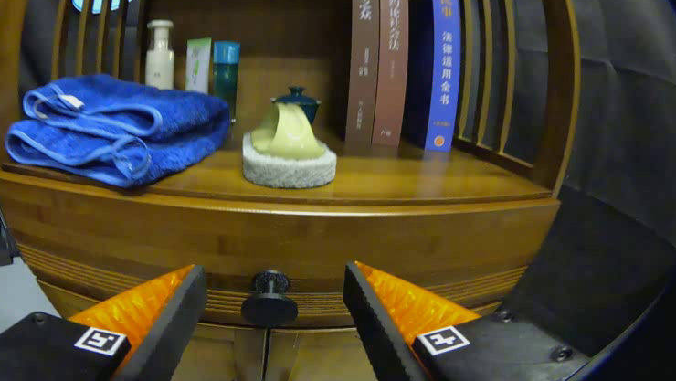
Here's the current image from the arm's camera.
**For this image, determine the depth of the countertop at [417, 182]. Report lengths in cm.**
25.7

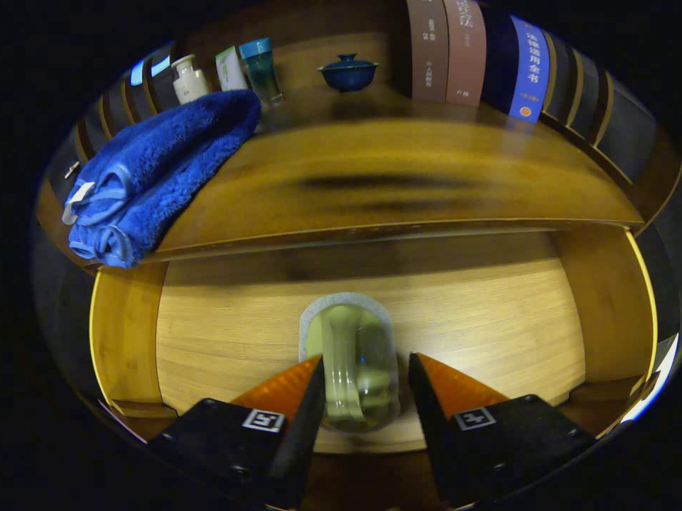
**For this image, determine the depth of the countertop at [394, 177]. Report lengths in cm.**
10.5

